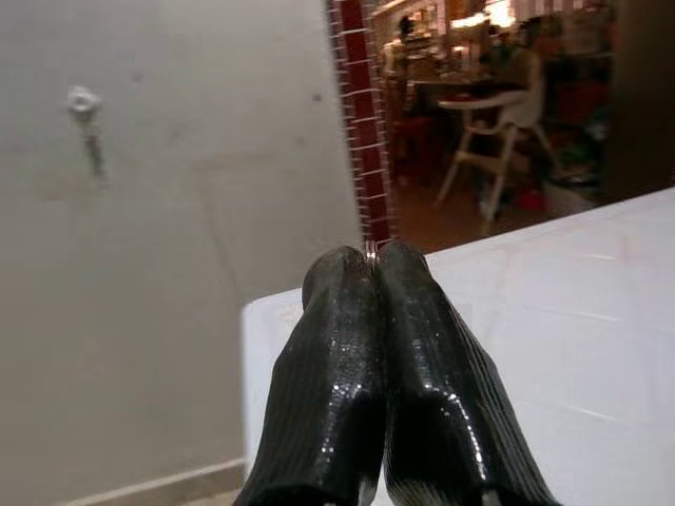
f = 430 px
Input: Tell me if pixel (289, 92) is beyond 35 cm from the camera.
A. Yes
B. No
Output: A
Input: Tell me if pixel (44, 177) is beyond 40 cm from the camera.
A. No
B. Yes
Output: B
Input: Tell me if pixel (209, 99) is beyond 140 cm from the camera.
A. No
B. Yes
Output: A
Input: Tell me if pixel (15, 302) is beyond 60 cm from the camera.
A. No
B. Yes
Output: B
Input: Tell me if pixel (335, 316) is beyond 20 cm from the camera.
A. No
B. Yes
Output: A
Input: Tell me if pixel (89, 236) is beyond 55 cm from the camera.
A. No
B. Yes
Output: B
